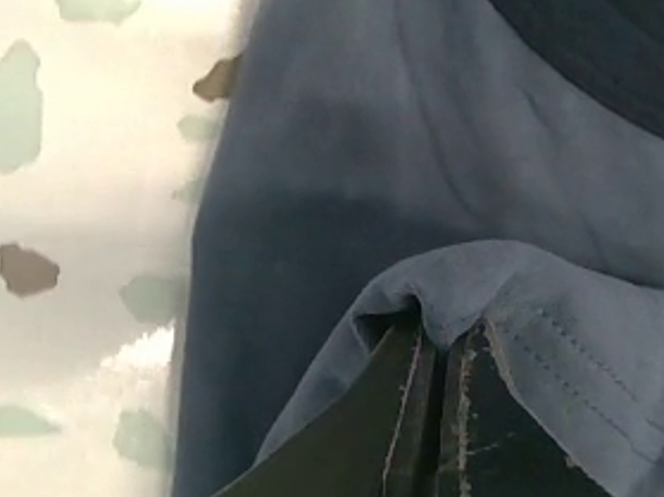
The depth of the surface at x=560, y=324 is 172mm.
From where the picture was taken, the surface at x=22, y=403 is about 183mm away.
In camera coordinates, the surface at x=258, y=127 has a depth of 178mm.
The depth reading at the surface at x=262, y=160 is 180mm.
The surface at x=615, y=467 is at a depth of 196mm.
